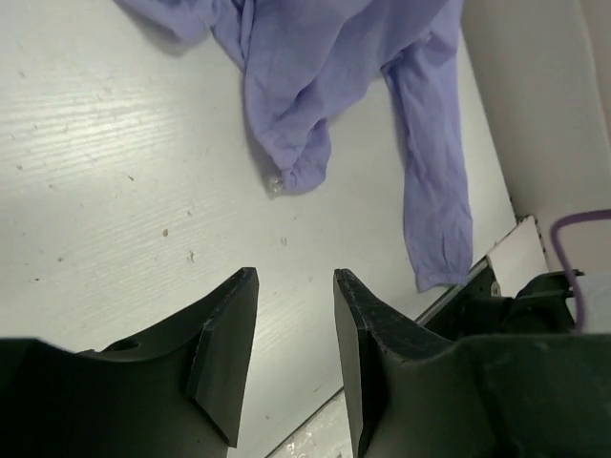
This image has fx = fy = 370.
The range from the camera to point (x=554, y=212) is 66 cm.
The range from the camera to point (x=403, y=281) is 45 cm.
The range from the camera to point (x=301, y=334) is 35 cm.
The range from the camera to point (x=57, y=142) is 24 cm.
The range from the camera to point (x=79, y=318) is 24 cm.
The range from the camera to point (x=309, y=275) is 36 cm.
